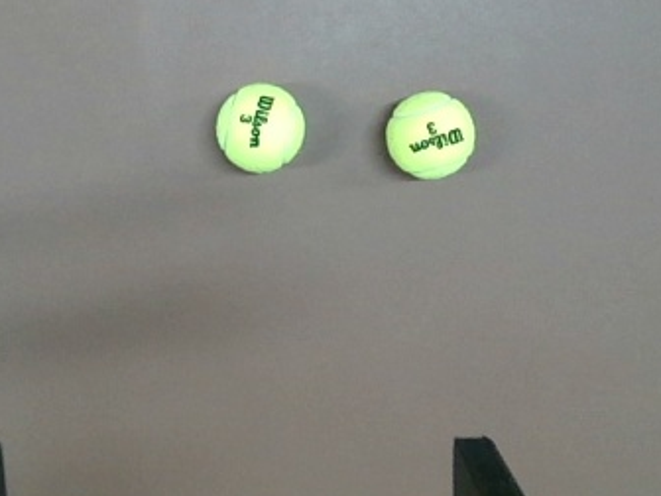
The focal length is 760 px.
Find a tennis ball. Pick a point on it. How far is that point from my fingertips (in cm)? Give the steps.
Where the fingertips would meet: at (229, 453), depth ≈ 16.4 cm
Tennis ball: at (260, 128), depth ≈ 56.8 cm
Ahead = object depth - fingertip depth = 56.8 - 16.4 = 40.4 cm
Right of the fingertips ≈ -0.4 cm
Down from the fingertips ≈ -9.5 cm
Total distance = sqrt(ahead^2 + right^2 + down^2) = sqrt(40.4^2 + (-0.4)^2 + (-9.5)^2) = 41.5 cm
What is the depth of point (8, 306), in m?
0.644
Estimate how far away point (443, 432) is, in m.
0.669
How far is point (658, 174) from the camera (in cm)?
64.1
